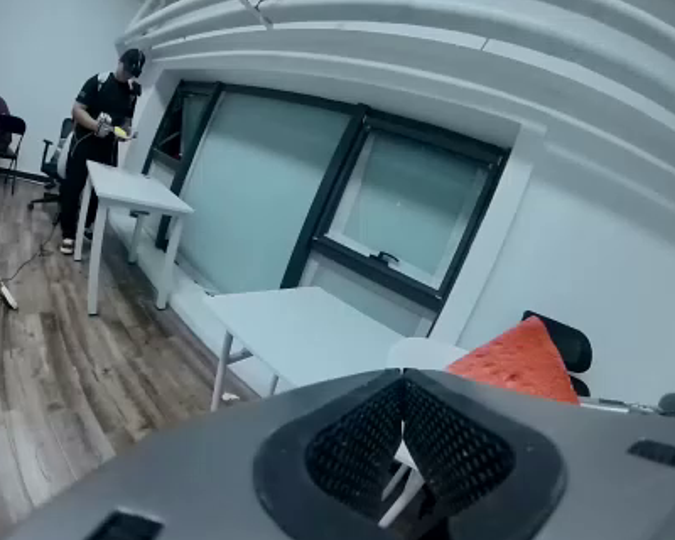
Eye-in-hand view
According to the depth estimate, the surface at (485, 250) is 85.8 centimetres from the camera.
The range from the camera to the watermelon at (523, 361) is 11.8 centimetres.
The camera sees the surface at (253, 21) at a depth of 115.1 centimetres.
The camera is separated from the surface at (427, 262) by 129.3 centimetres.
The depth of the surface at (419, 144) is 126.4 centimetres.
